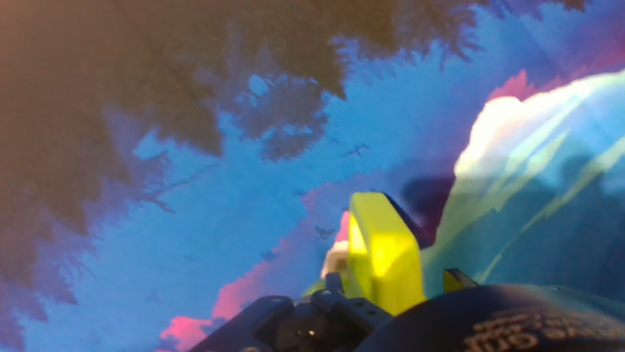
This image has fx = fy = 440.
the spot at (x=173, y=60) depth (from camera) (cm): 31.3
d(the spot at (x=543, y=145), the spot at (x=211, y=127)) (cm): 24.2
the spot at (x=252, y=72) depth estimate (cm): 31.5
the spot at (x=543, y=145) depth (cm): 32.6
range to the spot at (x=67, y=86) (cm): 31.0
